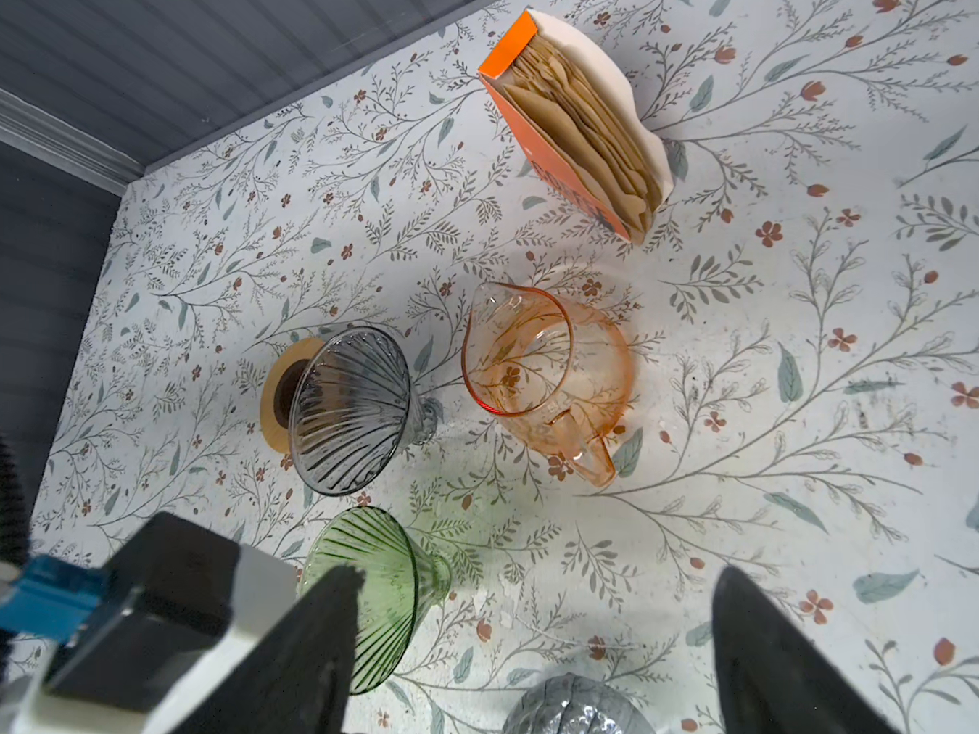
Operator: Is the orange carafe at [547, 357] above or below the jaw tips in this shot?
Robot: Above
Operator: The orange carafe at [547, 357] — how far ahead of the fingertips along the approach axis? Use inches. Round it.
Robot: 10 in
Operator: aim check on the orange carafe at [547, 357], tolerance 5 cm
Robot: No
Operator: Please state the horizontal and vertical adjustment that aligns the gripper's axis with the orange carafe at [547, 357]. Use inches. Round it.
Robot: Right: 1 in, down: 4 in
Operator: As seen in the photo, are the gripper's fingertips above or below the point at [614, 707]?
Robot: Above
